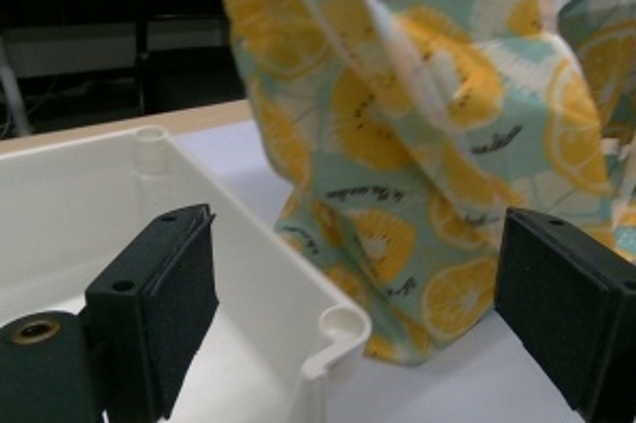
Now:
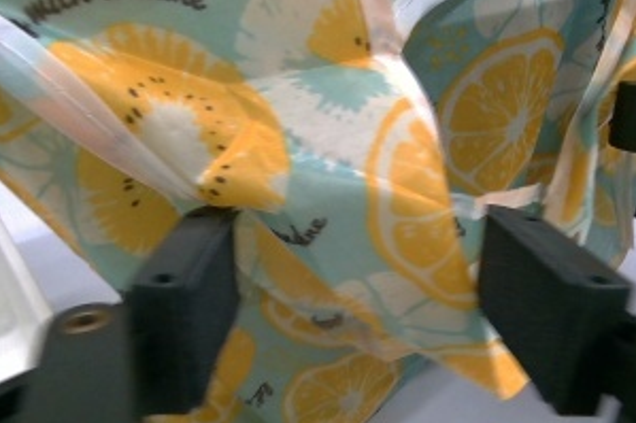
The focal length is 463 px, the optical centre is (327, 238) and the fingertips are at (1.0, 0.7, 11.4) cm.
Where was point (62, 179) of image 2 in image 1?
[320, 106]
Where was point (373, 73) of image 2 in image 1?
[544, 43]
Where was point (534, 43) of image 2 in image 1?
[625, 31]
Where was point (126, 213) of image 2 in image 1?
[354, 133]
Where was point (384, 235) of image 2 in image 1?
[553, 141]
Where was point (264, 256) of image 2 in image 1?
[448, 164]
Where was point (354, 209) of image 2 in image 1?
[539, 120]
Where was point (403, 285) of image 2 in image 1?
[557, 181]
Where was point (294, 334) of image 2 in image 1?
[442, 236]
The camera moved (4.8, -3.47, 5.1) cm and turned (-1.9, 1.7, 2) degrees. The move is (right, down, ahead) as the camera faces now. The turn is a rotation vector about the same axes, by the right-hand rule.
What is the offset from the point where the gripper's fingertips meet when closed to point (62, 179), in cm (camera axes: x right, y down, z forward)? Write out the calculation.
In image 1: (320, 106)
Lens distortion: small
Without the rotation = (320, 106) rotated by (1.9, -1.7, -2) degrees = (301, 90)
Parallax in x = 301 - 62 = 239 px
Pixels from centre = 301 - 327 = -26 px
Depth = (focal length × move right - pixels from centre × move ahead) / parallax = (463 × 4.8 - (-26) × 5.1) / 239 = (2222.4 - (-132.6)) / 239 = 2355 / 239 = 9.9 cm
Right of the camera = (x - centre x) × depth / focal length = (62 - 327) × 9.9 / 463 = -5.7 cm
Down from the camera = (y - centre y) × depth / focal length = (179 - 238) × 9.9 / 463 = -1.3 cm
From the fingertips = (right, down, depth) - fingertips = (-5.7, -1.3, 9.9) - (1.0, 0.7, 11.4) = (-6.7, -2.0, -1.5) cm
Would the fingertips close on that exact spot? no
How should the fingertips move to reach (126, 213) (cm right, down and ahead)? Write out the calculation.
In image 1: (354, 133)
Lens distortion: small
Without the rotation = (354, 133) rotated by (1.9, -1.7, -2) degrees = (336, 116)
Parallax in x = 336 - 126 = 210 px
Pixels from centre = 336 - 327 = 9 px
Depth = (focal length × move right - pixels from centre × move ahead) / parallax = (463 × 4.8 - 9 × 5.1) / 210 = (2222.4 - 45.9) / 210 = 2176.5 / 210 = 10.4 cm
Right of the camera = (x - centre x) × depth / focal length = (126 - 327) × 10.4 / 463 = -4.5 cm
Down from the camera = (y - centre y) × depth / focal length = (213 - 238) × 10.4 / 463 = -0.6 cm
From the fingertips = (right, down, depth) - fingertips = (-4.5, -0.6, 10.4) - (1.0, 0.7, 11.4) = (-5.5, -1.3, -1.0) cm
Would the fingertips close on that exact spot? no
